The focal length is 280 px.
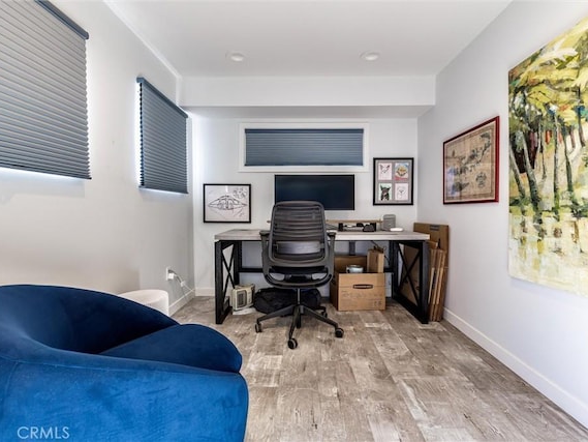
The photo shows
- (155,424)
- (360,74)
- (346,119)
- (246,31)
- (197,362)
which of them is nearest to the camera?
(155,424)

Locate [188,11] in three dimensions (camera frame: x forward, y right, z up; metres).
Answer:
(1.95, -0.73, 1.45)

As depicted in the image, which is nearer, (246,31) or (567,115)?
(567,115)

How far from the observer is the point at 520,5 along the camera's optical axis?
1.79m

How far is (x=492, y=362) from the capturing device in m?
1.95

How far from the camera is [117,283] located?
1.96 meters

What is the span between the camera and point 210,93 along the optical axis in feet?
9.70

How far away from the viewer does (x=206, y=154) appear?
3.42 metres

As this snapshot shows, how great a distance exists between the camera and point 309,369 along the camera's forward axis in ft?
6.18

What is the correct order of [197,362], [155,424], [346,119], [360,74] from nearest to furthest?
[155,424], [197,362], [360,74], [346,119]

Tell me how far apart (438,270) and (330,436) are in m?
1.89

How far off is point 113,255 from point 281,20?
202 centimetres

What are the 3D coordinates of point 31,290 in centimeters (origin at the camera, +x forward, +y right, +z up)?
(90, -84, -22)

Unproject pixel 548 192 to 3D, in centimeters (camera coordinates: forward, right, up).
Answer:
(156, 139, 16)

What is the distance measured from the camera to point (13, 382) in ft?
1.73

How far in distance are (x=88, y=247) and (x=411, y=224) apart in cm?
321

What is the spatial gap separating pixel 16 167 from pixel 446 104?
3.18 metres

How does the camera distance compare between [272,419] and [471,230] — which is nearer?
[272,419]

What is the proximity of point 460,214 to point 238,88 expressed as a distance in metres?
2.48

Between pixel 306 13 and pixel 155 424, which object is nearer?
pixel 155 424

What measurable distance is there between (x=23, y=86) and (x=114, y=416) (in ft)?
4.84

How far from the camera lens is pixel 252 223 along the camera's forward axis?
3472 mm

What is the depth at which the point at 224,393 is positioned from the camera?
72 cm
